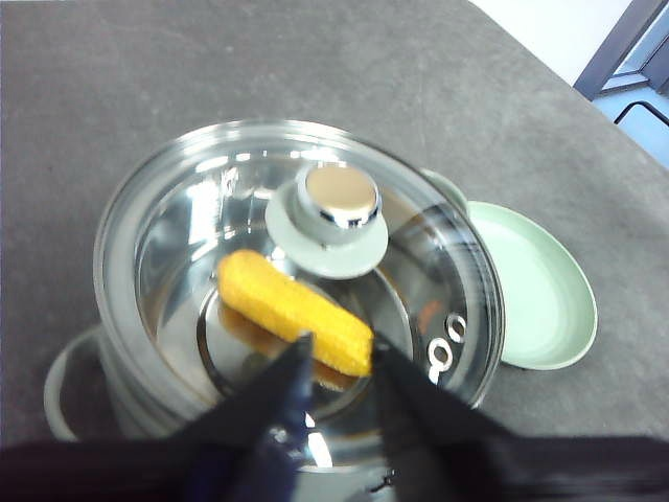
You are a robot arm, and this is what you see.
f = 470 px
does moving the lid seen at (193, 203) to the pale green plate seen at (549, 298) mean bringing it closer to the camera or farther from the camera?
farther
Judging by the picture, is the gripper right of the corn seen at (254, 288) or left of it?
right
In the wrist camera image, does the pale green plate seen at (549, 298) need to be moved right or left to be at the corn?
left
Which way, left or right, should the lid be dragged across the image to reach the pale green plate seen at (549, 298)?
right
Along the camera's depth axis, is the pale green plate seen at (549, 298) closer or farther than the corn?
farther
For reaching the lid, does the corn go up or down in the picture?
up
